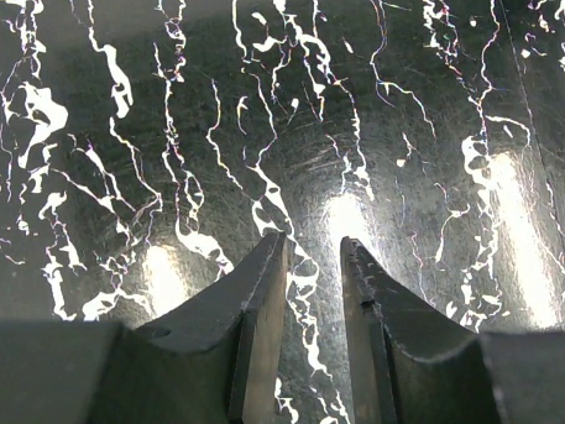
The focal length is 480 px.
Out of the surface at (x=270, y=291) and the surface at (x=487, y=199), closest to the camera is the surface at (x=270, y=291).
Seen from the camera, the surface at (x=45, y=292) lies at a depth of 13.5 in.
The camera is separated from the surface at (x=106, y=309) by 13.5 in.
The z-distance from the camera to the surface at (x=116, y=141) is 13.5 in.
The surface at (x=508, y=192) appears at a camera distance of 14.2 in.
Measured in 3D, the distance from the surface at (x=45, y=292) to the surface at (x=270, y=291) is 11.0 in.
